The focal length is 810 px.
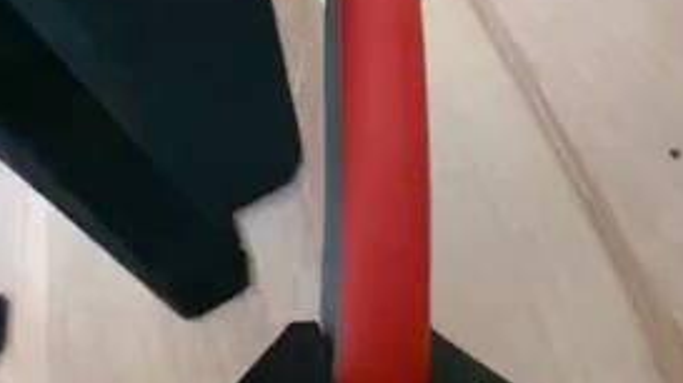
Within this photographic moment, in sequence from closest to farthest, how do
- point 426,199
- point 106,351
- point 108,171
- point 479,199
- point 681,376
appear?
point 426,199
point 108,171
point 681,376
point 479,199
point 106,351

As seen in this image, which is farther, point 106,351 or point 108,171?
point 106,351

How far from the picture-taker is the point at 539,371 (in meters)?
0.173

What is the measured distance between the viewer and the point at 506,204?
196 mm

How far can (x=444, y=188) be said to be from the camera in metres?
0.208

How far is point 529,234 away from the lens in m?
0.189

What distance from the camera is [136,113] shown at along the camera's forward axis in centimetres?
8.5

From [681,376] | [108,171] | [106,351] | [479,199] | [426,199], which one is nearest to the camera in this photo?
[426,199]

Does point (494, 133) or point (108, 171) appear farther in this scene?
point (494, 133)

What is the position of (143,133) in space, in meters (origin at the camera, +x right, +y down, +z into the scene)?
(-0.021, -0.006, 0.085)

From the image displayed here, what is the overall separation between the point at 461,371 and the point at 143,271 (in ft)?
0.165

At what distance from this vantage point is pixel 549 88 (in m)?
0.203

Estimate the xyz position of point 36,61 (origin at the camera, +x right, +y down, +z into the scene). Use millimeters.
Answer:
(-49, -21, 126)

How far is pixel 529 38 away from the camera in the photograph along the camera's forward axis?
21.4 centimetres

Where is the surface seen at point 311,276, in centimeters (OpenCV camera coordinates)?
(-0.9, 2.3, 22.1)

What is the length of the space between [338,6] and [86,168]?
0.049 meters

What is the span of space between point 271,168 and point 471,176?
121 millimetres

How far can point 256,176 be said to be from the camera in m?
0.090

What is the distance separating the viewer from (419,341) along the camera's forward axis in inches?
3.28

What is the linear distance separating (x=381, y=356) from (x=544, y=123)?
13.0 centimetres

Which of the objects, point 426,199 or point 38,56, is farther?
point 38,56
